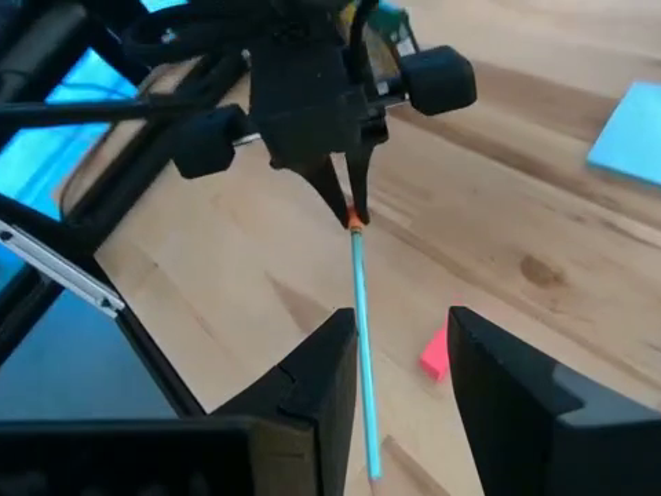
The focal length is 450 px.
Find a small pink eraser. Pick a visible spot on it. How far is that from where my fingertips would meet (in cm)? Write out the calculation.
Where the fingertips would meet: pixel (408, 327), depth ≈ 10.9 cm
Small pink eraser: pixel (434, 357), depth ≈ 31.6 cm
Forward = object depth − fingertip depth = 31.6 − 10.9 = 20.7 cm
Right of the fingertips ≈ 3.8 cm
Down from the fingertips ≈ 5.7 cm
Total distance = √(forward² + right² + down²) = √(20.7² + 3.8² + 5.7²) = 21.8 cm
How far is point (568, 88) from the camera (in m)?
0.364
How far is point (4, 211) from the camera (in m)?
0.459
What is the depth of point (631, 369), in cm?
26.8
